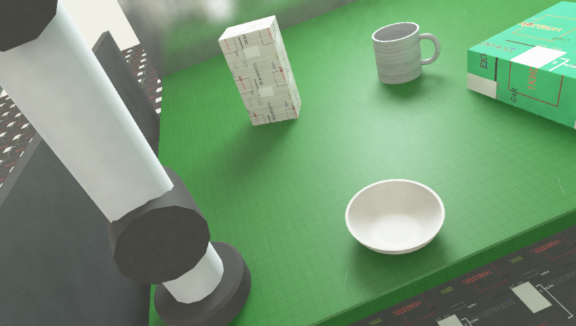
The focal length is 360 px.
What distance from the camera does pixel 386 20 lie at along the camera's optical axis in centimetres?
99.8

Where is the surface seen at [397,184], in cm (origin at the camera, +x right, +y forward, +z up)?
(14.0, 46.3, -2.7)

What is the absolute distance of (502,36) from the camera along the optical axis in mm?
590

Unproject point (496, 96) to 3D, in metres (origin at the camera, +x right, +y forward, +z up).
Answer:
(0.335, 0.582, 0.106)

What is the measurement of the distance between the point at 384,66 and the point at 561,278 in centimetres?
76.7

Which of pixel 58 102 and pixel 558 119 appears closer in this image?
pixel 58 102

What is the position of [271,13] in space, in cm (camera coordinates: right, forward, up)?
(-5.3, 116.0, 47.6)

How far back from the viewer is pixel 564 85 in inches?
18.60

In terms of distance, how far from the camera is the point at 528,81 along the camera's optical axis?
51.7 cm

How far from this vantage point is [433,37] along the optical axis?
2.181 feet

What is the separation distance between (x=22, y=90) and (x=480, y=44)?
618 millimetres

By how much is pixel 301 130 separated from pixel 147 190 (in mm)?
401

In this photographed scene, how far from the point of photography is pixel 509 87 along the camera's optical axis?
0.552 meters

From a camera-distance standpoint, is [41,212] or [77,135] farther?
[41,212]

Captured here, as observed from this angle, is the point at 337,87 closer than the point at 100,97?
No

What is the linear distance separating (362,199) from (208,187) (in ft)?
0.926

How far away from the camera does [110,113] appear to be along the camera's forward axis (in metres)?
0.285

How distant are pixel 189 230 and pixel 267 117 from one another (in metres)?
0.422

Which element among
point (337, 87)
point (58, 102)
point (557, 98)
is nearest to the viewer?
point (58, 102)

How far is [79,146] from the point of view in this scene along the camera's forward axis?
277 mm

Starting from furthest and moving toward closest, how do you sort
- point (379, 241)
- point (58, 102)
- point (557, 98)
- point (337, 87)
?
point (337, 87) > point (557, 98) > point (379, 241) > point (58, 102)

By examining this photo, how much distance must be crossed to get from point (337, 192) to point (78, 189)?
1.304ft

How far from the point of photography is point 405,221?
0.445 metres
